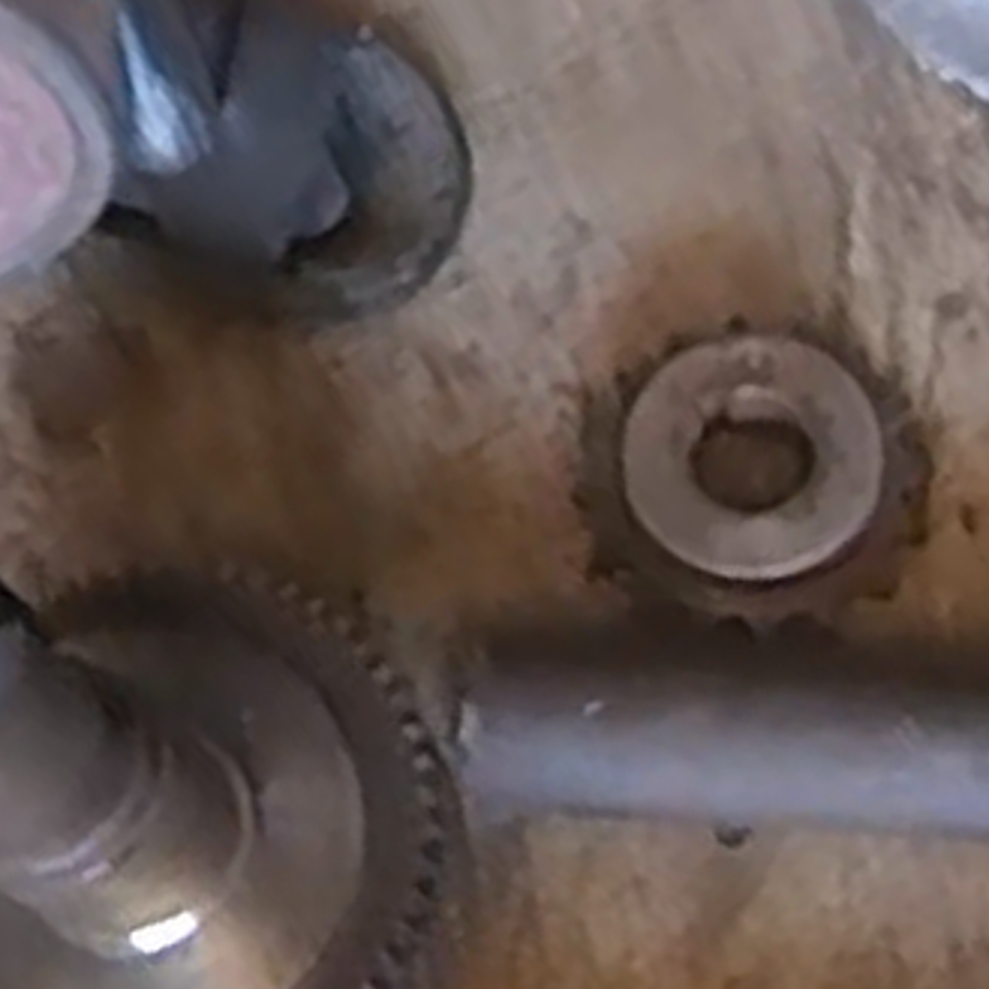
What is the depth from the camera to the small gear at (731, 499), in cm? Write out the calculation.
Edges: (575, 488), (925, 488)
Actual span across the line of sight ≈ 9.9 cm
Apparent span = 925 - 575 = 350 px
Focal length ≈ 2140 px
Distance from the camera = focal length * actual span / apparent span = 2140 * 9.9 / 350 = 60.5 cm
